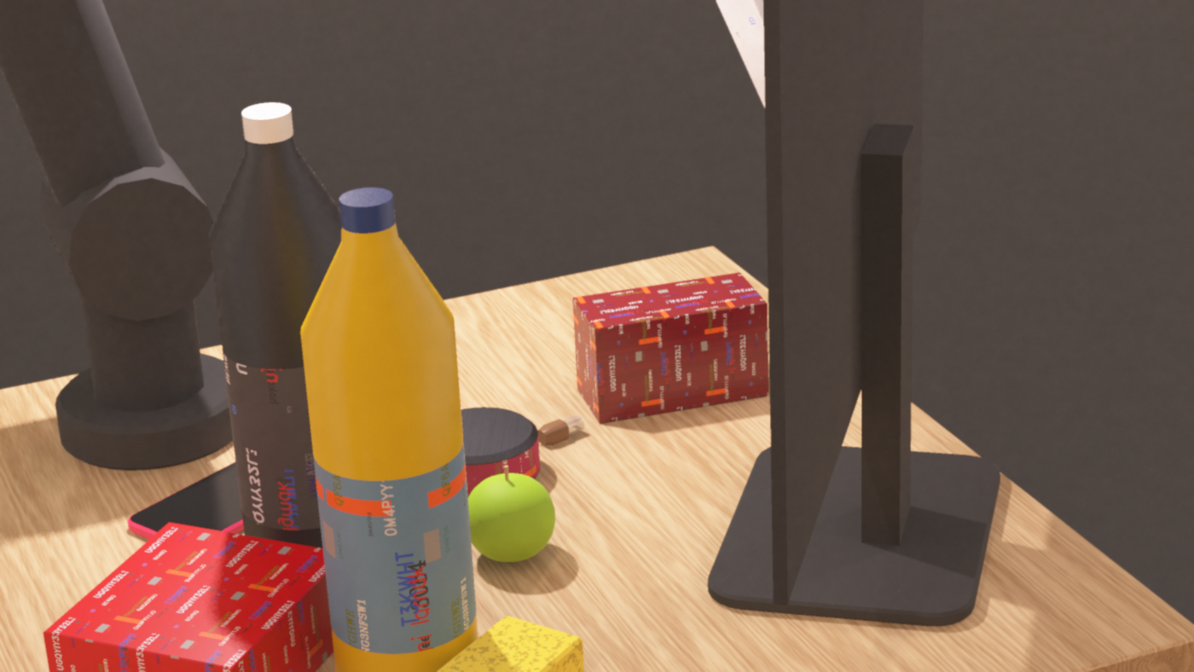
The camera's distance to the point at column 368, row 324 comes out to 4 ft.
Subtracting the depth of the monitor at pixel column 849, row 342 from that of the box at pixel column 671, row 347 gives 1 ft.
The Euclidean distance from the monitor at pixel column 849, row 342 to the box at pixel column 671, row 347 measures 1 ft.
From the camera's viewpoint, the closer of the point at column 598, row 338 and the point at column 289, row 155 is the point at column 289, row 155.
Along the camera's viewing axis, the point at column 785, row 472 is 4 ft out.
Seen from the camera, the point at column 459, row 547 lies at a depth of 5 ft.
The camera's distance to the bottle at pixel column 264, row 317 comes out to 5 ft.
